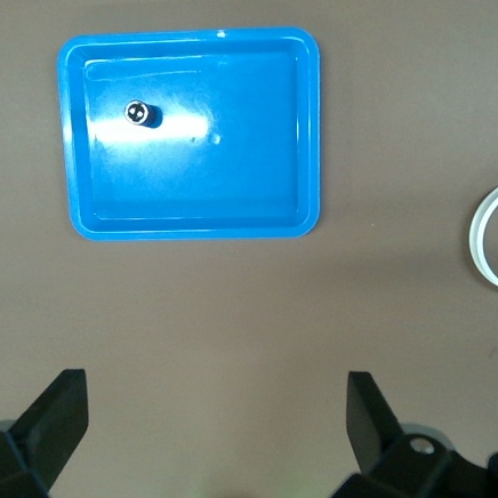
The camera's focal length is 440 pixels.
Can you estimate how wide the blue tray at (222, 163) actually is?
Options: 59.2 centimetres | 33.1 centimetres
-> 33.1 centimetres
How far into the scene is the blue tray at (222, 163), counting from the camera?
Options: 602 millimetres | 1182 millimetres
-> 602 millimetres
